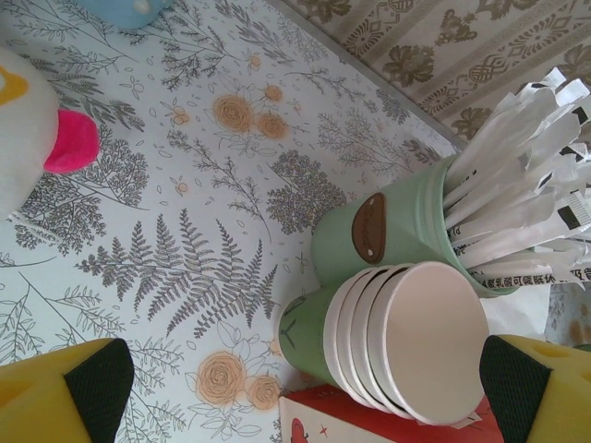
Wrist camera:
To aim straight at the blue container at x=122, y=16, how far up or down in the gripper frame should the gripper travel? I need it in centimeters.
up by 9.6

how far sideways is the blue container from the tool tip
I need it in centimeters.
left by 14.7

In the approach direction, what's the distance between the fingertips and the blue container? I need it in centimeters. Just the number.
26.4

